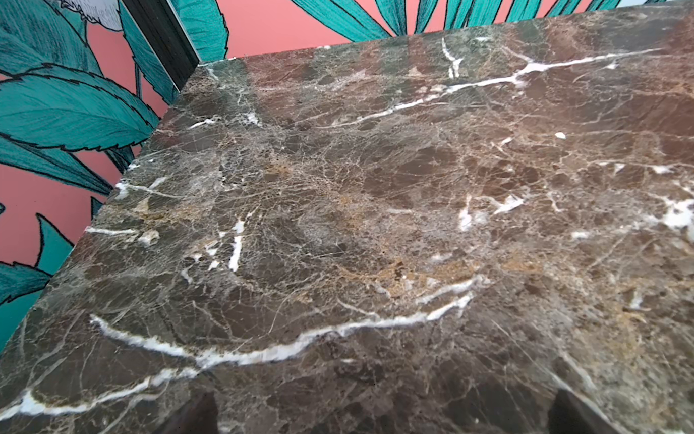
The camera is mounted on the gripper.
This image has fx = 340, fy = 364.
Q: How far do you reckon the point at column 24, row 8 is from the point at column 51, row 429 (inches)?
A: Around 11.7 in
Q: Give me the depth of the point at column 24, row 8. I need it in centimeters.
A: Around 29.5 cm
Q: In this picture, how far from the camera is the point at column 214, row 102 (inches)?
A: Around 14.0 in
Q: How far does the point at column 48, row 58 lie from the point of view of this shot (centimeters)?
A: Around 31.1 cm
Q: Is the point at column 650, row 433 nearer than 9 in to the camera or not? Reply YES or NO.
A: YES
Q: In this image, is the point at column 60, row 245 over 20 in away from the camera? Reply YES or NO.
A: NO
